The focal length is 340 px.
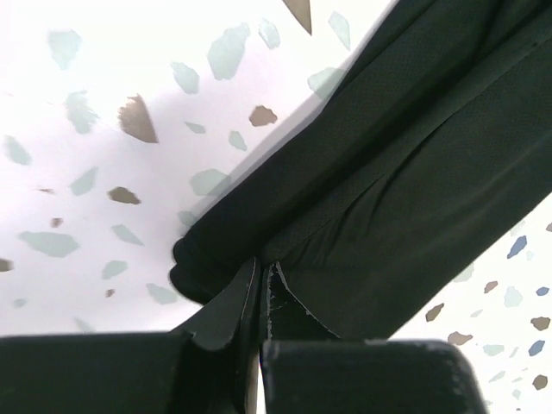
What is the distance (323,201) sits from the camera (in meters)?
0.16

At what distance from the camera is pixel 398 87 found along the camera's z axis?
14.1cm

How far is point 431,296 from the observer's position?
0.642 ft

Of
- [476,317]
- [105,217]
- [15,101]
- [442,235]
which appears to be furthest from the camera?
[476,317]

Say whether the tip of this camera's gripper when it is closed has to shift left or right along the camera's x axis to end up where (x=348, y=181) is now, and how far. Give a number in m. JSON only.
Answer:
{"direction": "right", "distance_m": 0.039}

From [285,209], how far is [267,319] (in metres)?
0.08

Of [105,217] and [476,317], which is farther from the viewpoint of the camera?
[476,317]

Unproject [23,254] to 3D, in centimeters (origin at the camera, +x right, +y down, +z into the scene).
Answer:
(-11.3, 2.0, 14.6)

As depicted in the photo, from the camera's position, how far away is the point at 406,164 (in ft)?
0.52

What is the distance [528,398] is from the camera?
27.2 centimetres

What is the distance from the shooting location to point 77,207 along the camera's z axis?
0.463 feet

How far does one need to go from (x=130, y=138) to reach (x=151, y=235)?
0.145 feet

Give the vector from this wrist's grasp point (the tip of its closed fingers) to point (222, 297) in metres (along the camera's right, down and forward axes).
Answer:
(-0.009, 0.001, -0.051)

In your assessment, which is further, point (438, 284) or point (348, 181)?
point (438, 284)

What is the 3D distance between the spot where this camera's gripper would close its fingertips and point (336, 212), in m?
0.04

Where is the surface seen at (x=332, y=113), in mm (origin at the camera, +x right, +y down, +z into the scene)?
(21, -40, 141)

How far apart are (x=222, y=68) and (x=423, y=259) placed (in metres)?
0.14

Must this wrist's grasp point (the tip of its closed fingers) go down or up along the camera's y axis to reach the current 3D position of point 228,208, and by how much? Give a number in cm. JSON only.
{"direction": "up", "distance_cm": 2.5}

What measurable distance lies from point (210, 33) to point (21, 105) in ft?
0.24

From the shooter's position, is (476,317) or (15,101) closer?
(15,101)

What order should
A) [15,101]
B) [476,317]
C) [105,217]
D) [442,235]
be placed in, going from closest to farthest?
[15,101] → [105,217] → [442,235] → [476,317]

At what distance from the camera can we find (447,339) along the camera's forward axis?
222mm

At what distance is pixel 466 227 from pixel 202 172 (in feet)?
0.46

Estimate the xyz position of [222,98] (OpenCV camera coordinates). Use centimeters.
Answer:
(-2.4, -4.4, 13.3)

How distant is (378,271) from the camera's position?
18.2 cm

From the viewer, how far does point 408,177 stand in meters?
0.16

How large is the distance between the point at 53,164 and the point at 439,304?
21.6cm
